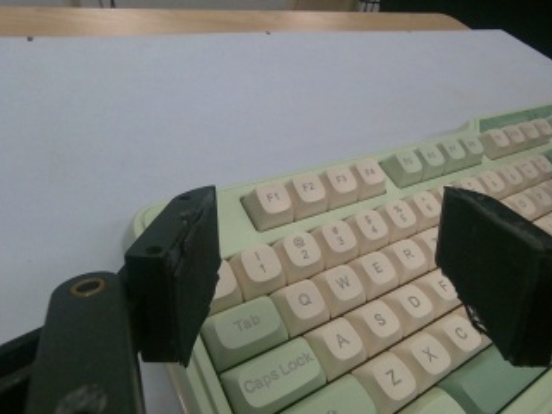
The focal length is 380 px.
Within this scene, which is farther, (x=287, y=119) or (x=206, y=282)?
(x=287, y=119)

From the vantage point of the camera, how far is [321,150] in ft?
0.839

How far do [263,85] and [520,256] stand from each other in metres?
0.258

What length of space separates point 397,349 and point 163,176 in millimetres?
149

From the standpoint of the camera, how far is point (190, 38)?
329 mm

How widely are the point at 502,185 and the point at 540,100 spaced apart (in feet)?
0.847

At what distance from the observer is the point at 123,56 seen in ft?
0.948

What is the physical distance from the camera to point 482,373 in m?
0.136

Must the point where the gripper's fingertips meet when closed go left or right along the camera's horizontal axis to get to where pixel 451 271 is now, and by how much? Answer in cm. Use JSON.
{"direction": "right", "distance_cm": 3.1}

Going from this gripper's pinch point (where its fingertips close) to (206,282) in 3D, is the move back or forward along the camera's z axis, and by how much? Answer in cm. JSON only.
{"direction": "back", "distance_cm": 2.1}

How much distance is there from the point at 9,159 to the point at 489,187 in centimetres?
26.0

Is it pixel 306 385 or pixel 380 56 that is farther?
pixel 380 56

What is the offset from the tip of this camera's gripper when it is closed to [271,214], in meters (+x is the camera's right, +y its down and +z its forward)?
(-0.016, 0.001, 0.048)

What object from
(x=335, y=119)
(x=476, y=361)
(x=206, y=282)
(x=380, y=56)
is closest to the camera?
(x=206, y=282)

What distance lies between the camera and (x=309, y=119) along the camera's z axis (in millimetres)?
279

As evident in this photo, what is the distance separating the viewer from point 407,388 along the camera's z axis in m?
0.124

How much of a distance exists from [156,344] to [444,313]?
0.406 ft

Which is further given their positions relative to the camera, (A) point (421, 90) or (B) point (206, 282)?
(A) point (421, 90)

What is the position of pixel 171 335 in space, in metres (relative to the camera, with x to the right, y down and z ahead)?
(-0.020, 0.024, 0.072)

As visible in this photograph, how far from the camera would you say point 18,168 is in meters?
0.197

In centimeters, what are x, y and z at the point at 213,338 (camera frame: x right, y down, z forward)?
(-2.1, 4.3, 12.4)

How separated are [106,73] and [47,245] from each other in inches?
5.94

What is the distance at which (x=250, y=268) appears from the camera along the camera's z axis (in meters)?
0.140

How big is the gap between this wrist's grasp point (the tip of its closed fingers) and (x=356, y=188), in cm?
7.4

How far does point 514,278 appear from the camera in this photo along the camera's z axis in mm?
72

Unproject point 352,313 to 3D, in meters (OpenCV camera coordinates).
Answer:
(0.030, 0.041, 0.143)

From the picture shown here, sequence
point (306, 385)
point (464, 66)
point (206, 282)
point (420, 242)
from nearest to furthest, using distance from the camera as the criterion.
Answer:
point (206, 282)
point (306, 385)
point (420, 242)
point (464, 66)
